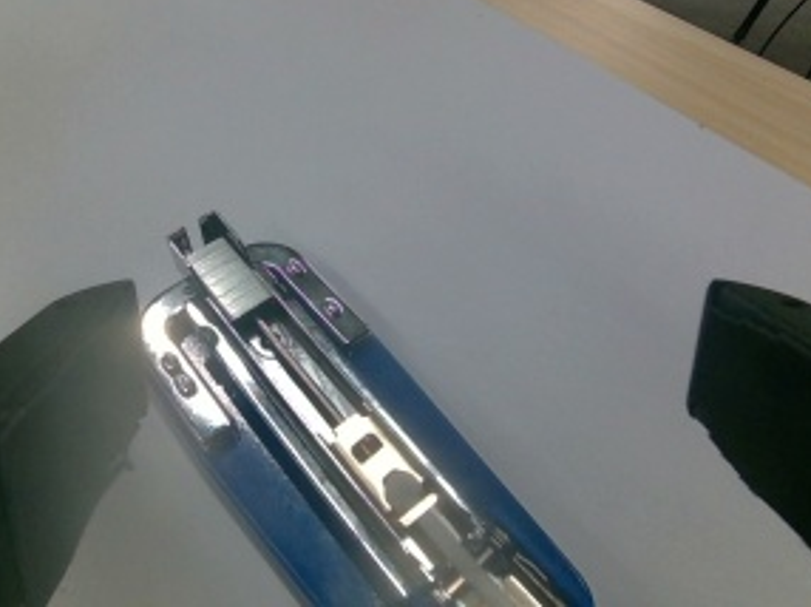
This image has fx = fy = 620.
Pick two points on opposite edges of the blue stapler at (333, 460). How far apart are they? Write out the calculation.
True size ≈ 5.3 cm
Endpoints: (250, 532), (418, 387)
Apparent size = sqrt((418 - 250)^2 + (532 - 387)^2) = 222 px
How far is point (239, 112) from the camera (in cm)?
24.6
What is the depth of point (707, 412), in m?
0.093
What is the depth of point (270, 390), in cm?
14.5
